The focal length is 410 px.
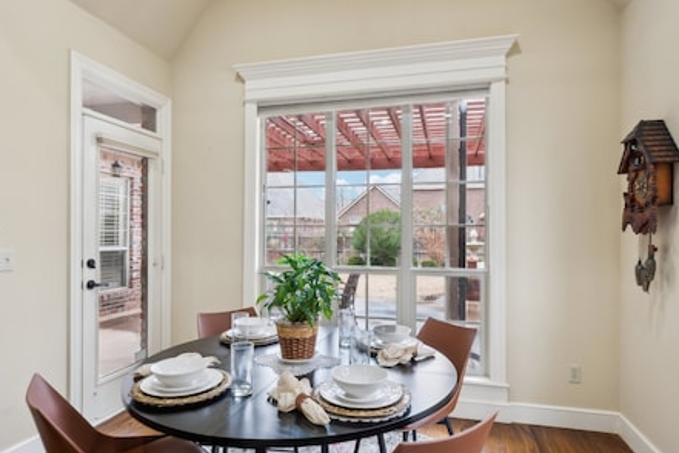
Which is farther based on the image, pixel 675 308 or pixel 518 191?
pixel 518 191

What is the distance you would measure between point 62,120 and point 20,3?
0.64 m

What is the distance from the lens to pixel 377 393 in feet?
4.40

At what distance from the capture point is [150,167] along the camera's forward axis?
3.33 m

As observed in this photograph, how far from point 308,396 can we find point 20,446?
2.07 meters

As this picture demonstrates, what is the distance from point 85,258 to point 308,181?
1.62 metres

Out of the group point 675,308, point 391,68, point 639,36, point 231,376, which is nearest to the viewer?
point 231,376

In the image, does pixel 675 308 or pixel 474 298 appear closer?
pixel 675 308

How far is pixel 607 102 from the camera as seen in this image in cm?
266

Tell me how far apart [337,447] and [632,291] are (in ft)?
6.61

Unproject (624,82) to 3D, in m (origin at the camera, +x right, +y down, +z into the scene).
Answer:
(1.80, -0.91, 2.58)

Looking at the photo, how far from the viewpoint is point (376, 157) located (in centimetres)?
317

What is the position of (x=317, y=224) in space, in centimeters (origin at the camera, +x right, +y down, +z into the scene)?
(-17, -2, 330)

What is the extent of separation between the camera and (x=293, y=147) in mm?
3345

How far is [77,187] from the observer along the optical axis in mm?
2669

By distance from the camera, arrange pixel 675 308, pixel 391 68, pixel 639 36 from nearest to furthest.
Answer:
1. pixel 675 308
2. pixel 639 36
3. pixel 391 68

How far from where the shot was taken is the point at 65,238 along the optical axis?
262 cm

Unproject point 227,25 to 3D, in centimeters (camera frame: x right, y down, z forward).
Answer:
(-91, -163, 341)

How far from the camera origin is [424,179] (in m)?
3.06

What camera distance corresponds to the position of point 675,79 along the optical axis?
2.02 metres

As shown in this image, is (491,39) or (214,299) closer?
(491,39)

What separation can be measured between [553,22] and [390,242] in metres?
1.86

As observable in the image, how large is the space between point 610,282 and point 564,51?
1552mm
